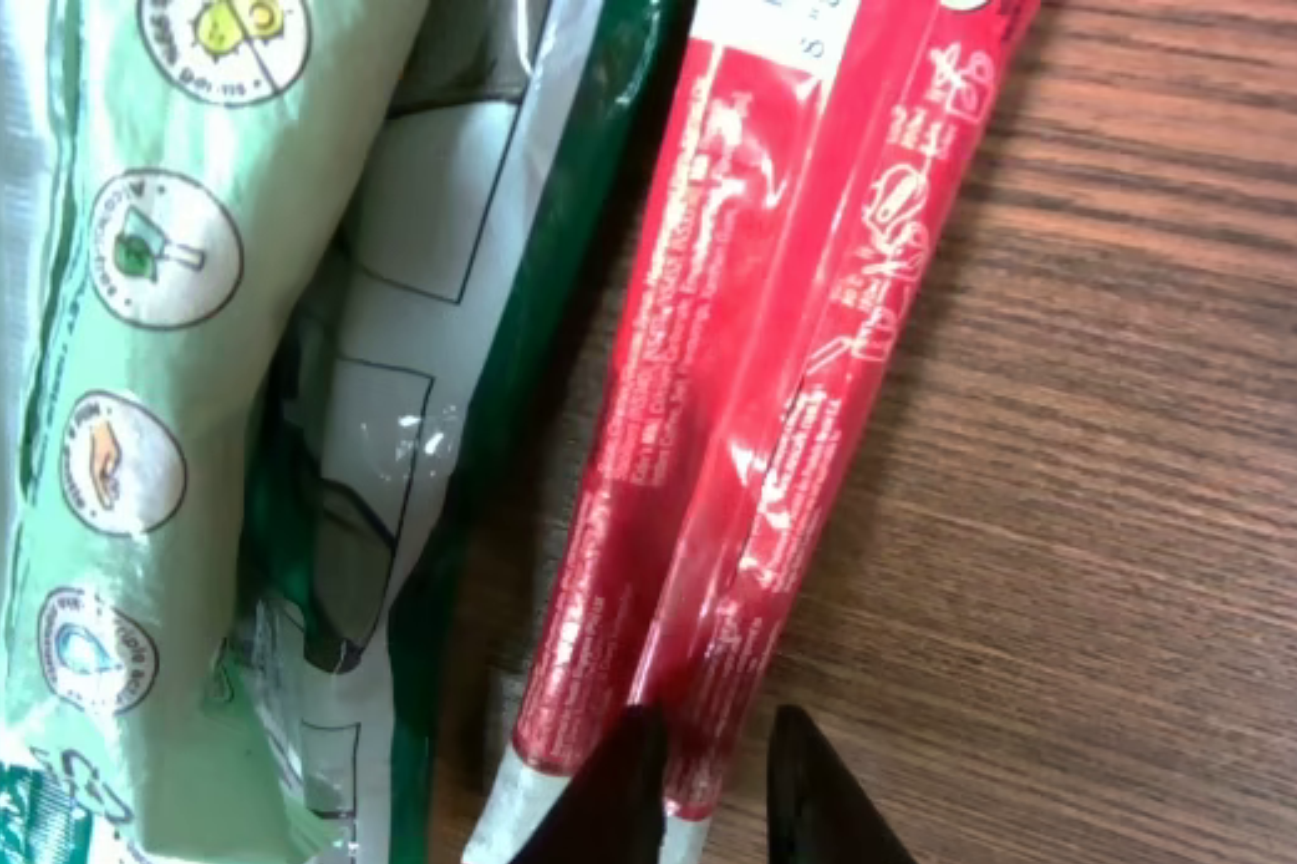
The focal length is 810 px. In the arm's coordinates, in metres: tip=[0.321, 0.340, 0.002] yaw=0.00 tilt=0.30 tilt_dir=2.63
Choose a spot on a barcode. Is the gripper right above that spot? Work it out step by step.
Barcode: pixel (807, 36)
Spot straight below the gripper: (714, 737)
Gap right in the picture ≈ 0.008 m
Gap up in the picture ≈ 0.075 m
Picture right, in the arm's axes = (cos(yaw), sin(yaw)) = (cos(0.00), sin(0.00)) = (1.000, 0.000)
Picture up, in the arm's axes = (-sin(yaw), cos(yaw)) = (0.000, 1.000)
Move = gap right × picture right + gap up × picture up = 0.008 × (1.000, 0.000) + 0.075 × (0.000, 1.000) = (0.008, 0.075) m
New position = tip + move = (0.321, 0.340) + (0.008, 0.075) = (0.329, 0.415) m
Distance to move = √(0.008² + 0.075²) = 0.075 m
Lined up (within 0.02 m)? 0.075 ≥ 0.02, so no
